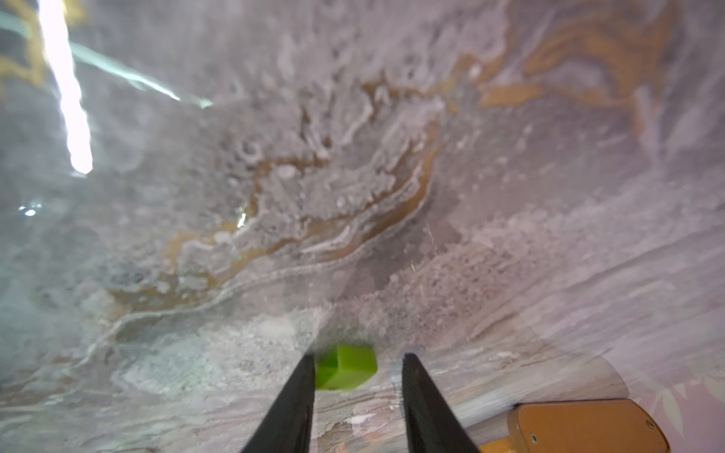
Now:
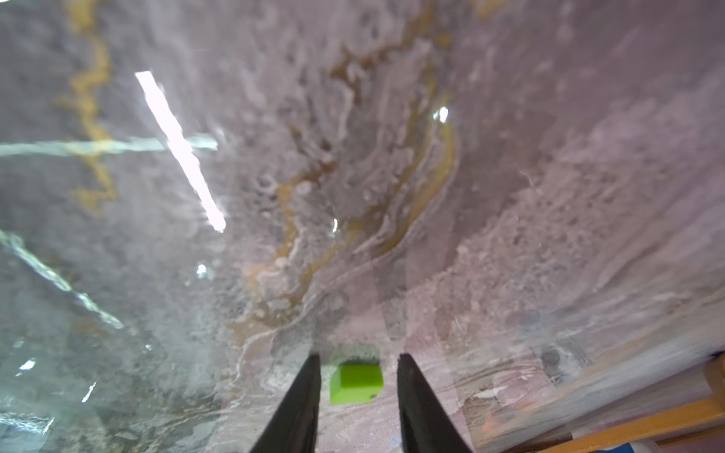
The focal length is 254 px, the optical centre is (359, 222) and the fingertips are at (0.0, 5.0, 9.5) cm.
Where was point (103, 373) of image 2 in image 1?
out of view
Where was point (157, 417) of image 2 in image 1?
out of view
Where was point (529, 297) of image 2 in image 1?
[424, 334]
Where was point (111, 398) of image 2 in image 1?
out of view
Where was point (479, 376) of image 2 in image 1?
[356, 401]
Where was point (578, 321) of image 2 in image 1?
[448, 362]
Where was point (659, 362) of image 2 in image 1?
[483, 406]
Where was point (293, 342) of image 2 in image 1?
[186, 331]
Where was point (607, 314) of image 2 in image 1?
[468, 361]
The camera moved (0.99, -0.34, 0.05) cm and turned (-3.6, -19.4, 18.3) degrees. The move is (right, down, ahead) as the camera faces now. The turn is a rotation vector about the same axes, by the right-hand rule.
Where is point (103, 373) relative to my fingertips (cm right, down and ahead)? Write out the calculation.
Match in image 1: out of view, so can't triangulate
Depth by eye ≈ 8.5 cm
Right of the camera ≈ -8.6 cm
Down from the camera ≈ 4.7 cm
From the fingertips = (right, down, depth) − fingertips = (-8.6, 4.7, 8.5) − (0.0, 5.0, 9.5) = (-8.6, -0.3, -1.0) cm
Is that point where the fingertips would close? no
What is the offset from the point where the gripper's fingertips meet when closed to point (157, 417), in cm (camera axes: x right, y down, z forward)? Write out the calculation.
Match in image 1: out of view, so can't triangulate
Depth by eye ≈ 12.1 cm
Right of the camera ≈ -9.6 cm
Down from the camera ≈ 8.7 cm
From the fingertips = (right, down, depth) − fingertips = (-9.6, 8.7, 12.1) − (0.0, 5.0, 9.5) = (-9.6, 3.7, 2.6) cm
Is that point where the fingertips would close? no
